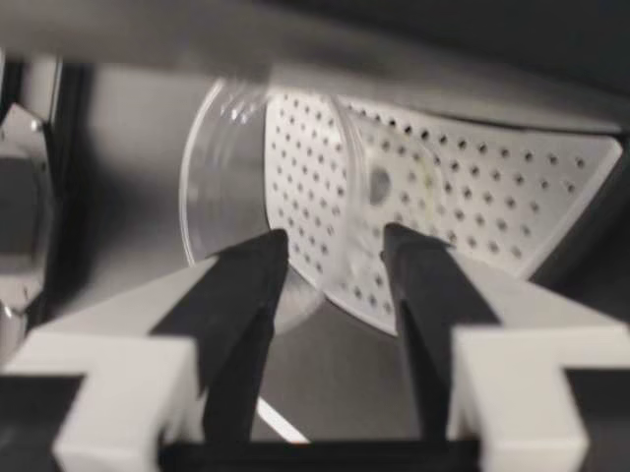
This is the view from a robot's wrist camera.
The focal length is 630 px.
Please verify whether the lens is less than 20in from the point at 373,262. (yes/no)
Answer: Yes
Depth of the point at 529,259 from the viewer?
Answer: 215mm
